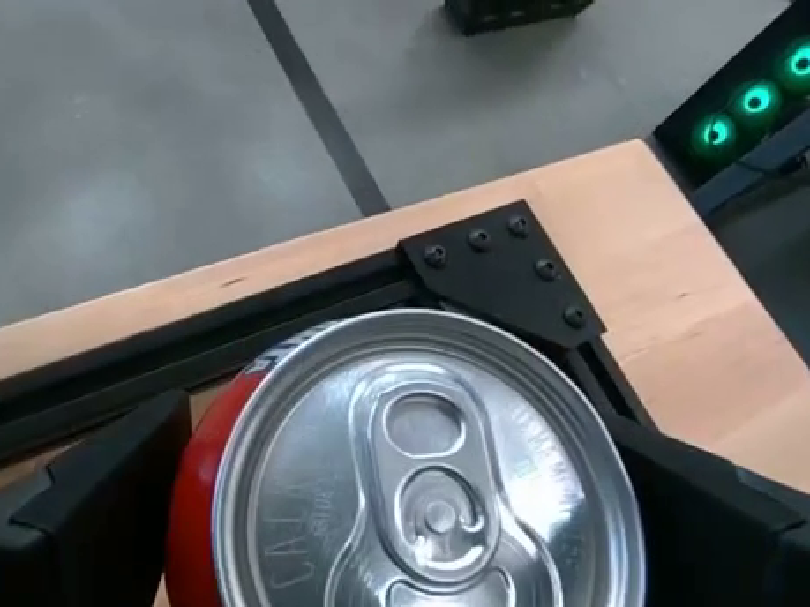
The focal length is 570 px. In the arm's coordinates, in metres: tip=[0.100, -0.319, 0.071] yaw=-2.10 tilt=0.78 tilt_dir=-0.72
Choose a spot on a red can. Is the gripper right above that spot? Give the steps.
Red can: pixel (405, 477)
Spot straight below the gripper: (381, 415)
Error right in the picture ≈ -0.008 m (measured in the arm's xy plane; from this camera angle, the point appears right of the landing spot)
Error up in the picture ≈ -0.016 m
Picture right, in the arm's axes = (cos(yaw), sin(yaw)) = (cos(-2.10), sin(-2.10)) = (-0.505, -0.863)
Picture up, in the arm's axes = (-sin(yaw), cos(yaw)) = (0.863, -0.505)
Move = error right * picture right + error up * picture up = -0.008 * (-0.505, -0.863) + (-0.016) * (0.863, -0.505) = (-0.010, 0.015) m
Goal = tip + move = (0.100, -0.319) + (-0.010, 0.015) = (0.090, -0.304) m
Length of the move = sqrt((-0.010)^2 + 0.015^2) = 0.018 m
Lined up (within 0.02 m)? 0.018 < 0.02, so yes
